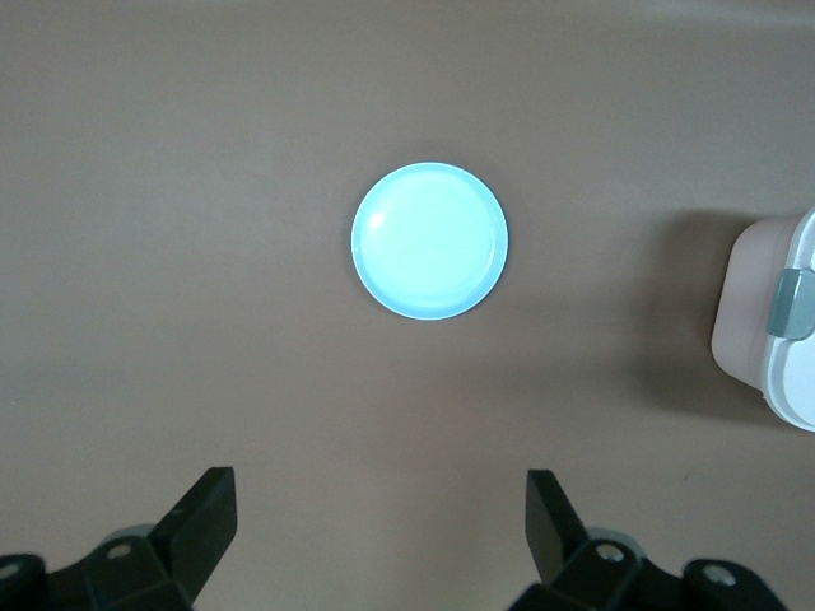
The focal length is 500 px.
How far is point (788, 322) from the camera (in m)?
0.46
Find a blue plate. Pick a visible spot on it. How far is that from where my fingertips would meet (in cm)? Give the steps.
Where the fingertips would meet: at (380, 497), depth ≈ 16.4 cm
Blue plate: at (428, 239), depth ≈ 59.8 cm
Forward = object depth − fingertip depth = 59.8 − 16.4 = 43.4 cm
Right of the fingertips ≈ 3.1 cm
Down from the fingertips ≈ -14.8 cm
Distance = √(forward² + right² + down²) = √(43.4² + 3.1² + (-14.8)²) = 46.0 cm
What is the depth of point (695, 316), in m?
0.61
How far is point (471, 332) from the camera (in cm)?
61.9
